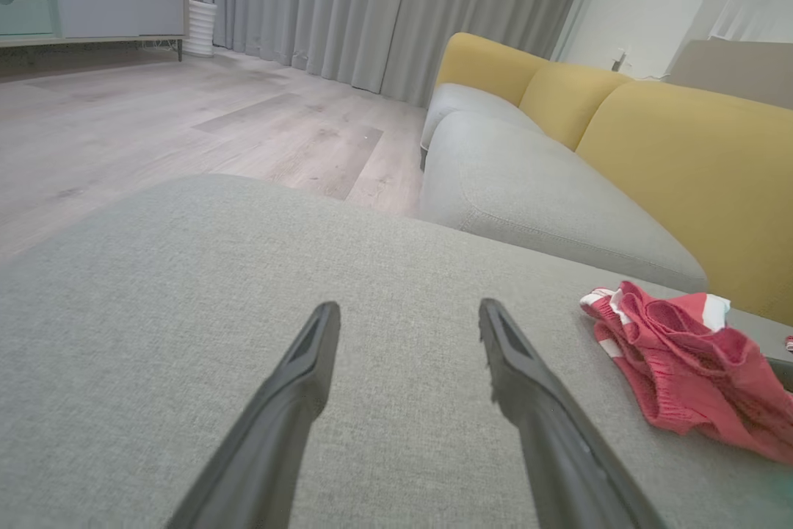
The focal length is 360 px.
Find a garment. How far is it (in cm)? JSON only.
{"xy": [686, 366], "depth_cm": 23.8}
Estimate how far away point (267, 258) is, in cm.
29.6
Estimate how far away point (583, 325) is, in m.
0.33
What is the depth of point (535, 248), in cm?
66.2
